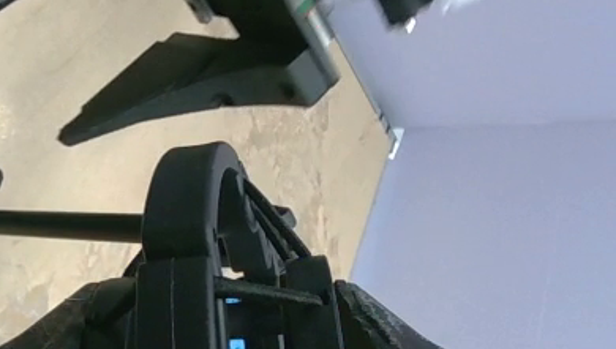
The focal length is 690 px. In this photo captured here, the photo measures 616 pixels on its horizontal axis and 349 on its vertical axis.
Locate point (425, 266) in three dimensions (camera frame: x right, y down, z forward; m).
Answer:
(0.154, 0.123, 0.934)

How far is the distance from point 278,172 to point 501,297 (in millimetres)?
321

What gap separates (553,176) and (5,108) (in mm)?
721

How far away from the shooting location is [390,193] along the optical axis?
3.392 feet

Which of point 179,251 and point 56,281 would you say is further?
point 56,281

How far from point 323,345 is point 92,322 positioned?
0.04m

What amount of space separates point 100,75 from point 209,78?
31.3 cm

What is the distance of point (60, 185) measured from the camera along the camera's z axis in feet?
1.70

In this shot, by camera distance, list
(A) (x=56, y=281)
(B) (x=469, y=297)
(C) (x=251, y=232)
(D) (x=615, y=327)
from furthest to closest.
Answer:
(B) (x=469, y=297) → (D) (x=615, y=327) → (A) (x=56, y=281) → (C) (x=251, y=232)

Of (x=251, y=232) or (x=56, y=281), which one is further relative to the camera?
(x=56, y=281)

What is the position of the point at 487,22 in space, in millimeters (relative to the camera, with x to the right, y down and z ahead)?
(218, -186, 888)

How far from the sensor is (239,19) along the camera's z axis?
279mm

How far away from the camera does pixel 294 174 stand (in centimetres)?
81.8

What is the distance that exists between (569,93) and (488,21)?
0.16 metres

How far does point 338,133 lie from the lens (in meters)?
0.92

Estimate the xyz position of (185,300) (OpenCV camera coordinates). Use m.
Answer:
(-0.021, 0.022, 0.117)

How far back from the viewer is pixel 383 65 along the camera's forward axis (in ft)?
3.28

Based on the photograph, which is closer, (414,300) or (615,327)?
(615,327)

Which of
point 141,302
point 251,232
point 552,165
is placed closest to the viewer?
point 141,302

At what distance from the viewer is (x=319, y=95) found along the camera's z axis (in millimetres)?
266

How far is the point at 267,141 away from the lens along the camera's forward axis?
2.522ft

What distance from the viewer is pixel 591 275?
0.84 metres

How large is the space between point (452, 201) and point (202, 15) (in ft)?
2.35
